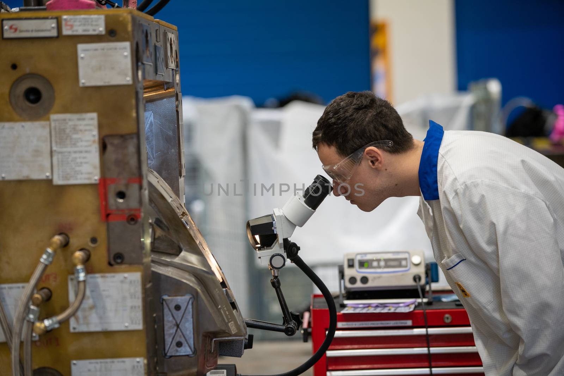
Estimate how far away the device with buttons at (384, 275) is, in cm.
546.4
